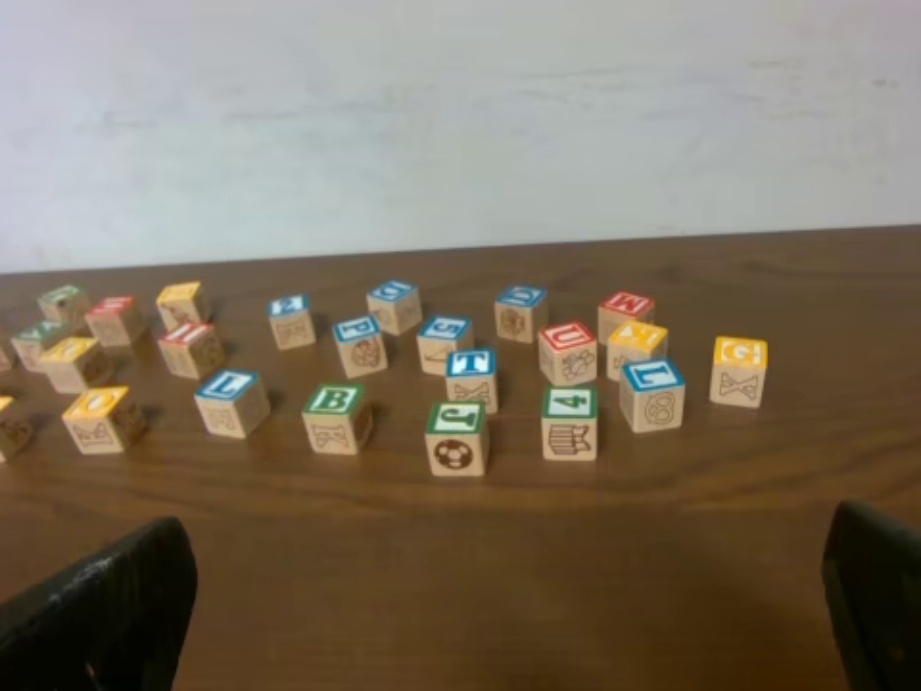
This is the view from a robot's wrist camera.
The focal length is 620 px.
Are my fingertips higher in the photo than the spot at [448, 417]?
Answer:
No.
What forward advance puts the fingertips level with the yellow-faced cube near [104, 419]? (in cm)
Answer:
The yellow-faced cube near [104, 419] is 24.8 cm ahead.
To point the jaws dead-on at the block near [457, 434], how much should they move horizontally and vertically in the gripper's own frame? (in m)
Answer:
It's 0.022 m left and 0.113 m down in the gripper's frame.
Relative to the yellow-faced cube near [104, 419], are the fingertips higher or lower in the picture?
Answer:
In the picture, the fingertips appear lower than the yellow-faced cube near [104, 419].
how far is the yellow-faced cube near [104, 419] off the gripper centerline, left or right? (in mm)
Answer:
Maybe 239 mm left.
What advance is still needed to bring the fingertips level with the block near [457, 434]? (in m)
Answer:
About 0.212 m, forward only.
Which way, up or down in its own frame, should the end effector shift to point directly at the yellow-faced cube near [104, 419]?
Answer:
Shift down.
